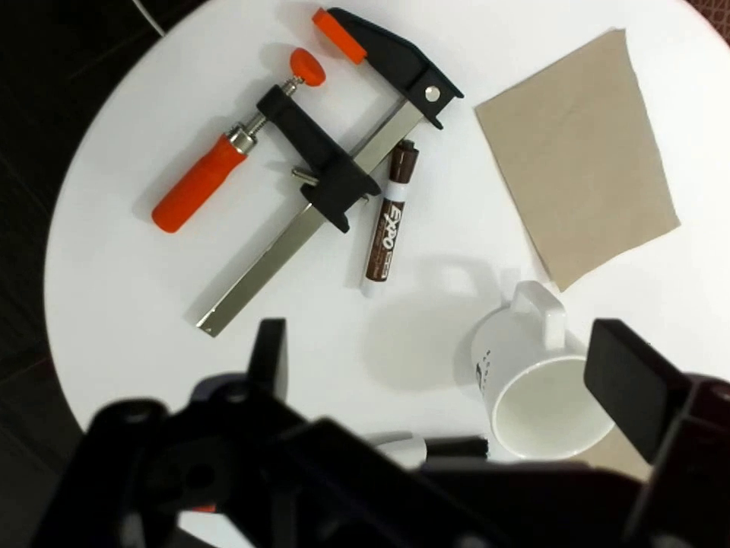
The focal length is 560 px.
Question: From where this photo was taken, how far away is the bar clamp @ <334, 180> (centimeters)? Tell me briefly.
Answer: About 37.2cm from the camera.

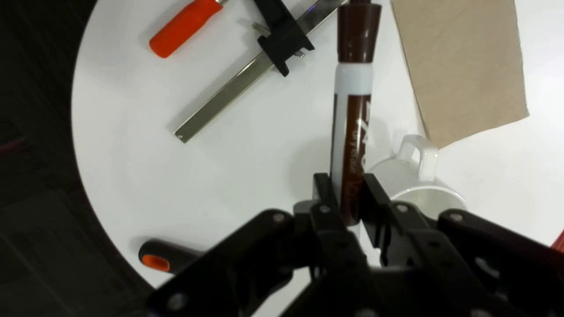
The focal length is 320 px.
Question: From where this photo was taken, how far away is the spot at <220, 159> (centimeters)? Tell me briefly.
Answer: About 36.8cm from the camera.

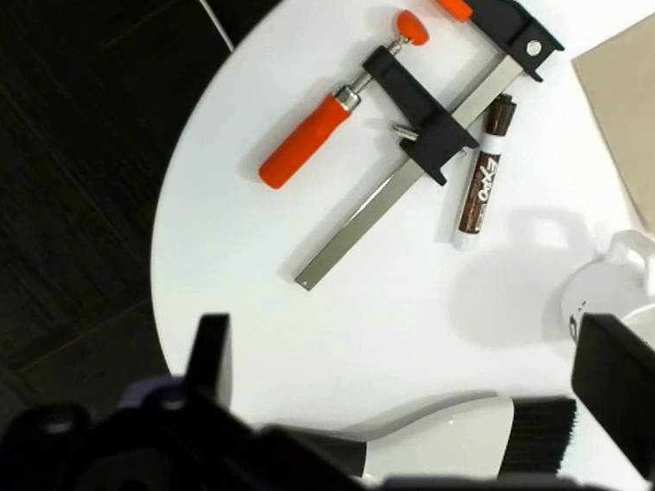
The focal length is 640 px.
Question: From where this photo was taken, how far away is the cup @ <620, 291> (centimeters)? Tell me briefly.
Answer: About 47.4cm from the camera.

